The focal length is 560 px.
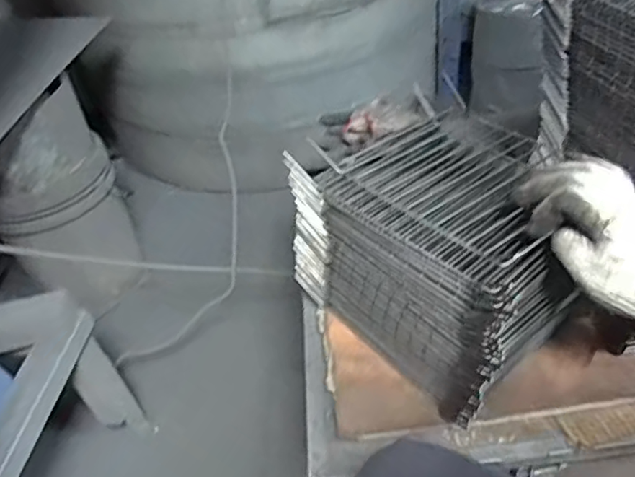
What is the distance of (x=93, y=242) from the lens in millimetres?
1362

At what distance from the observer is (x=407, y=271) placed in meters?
0.546

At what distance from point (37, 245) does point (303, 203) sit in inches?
36.25

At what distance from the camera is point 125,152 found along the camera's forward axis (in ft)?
6.333

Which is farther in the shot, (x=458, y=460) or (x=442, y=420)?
(x=442, y=420)

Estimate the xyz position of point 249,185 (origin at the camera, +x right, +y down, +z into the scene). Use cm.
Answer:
(-20.1, -15.9, 169.4)

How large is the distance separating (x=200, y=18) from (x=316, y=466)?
1.143 m

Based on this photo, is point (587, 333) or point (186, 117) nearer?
point (587, 333)

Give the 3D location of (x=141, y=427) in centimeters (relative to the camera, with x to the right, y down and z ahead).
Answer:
(-34.4, 37.1, 113.2)

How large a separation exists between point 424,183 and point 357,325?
20.2cm

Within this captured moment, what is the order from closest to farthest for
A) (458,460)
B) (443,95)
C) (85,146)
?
(458,460)
(85,146)
(443,95)

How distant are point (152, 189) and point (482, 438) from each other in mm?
1428

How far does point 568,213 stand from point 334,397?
33.5 cm

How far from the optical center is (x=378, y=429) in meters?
0.598

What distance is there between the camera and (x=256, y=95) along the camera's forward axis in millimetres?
1532

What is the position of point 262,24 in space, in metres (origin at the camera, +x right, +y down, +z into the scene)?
(-0.136, -0.531, 1.402)

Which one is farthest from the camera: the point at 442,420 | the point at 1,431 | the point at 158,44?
the point at 158,44

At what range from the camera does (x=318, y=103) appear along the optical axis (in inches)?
63.64

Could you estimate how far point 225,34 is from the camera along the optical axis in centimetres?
140.0

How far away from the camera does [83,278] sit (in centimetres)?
139.2

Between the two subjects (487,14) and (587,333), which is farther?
(487,14)

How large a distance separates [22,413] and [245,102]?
3.097 ft

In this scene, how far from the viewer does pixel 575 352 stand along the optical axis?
0.655 m
